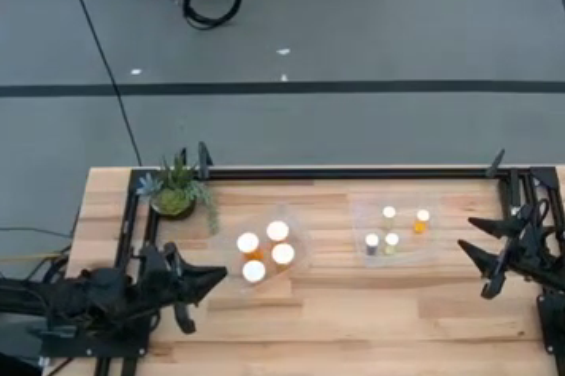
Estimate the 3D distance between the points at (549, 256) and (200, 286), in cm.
60.7
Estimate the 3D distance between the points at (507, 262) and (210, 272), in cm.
52.4
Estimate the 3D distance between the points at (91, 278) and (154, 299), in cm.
10.9
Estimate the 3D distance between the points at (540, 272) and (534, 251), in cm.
6.5
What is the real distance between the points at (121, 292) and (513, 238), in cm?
67.0
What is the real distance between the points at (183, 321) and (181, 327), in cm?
1.6
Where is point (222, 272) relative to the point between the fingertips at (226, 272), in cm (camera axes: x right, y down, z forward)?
-0.4, 0.0, -0.9
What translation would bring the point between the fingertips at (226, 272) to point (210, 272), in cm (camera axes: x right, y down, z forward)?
-2.7, 0.0, -0.4
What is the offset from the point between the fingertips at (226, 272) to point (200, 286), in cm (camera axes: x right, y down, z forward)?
-4.0, 2.4, -2.1
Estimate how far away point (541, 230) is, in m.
0.822
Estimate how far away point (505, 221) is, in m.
0.898
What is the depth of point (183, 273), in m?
0.895
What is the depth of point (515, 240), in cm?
88.7
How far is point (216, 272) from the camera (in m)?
0.905
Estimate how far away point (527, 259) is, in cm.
81.5
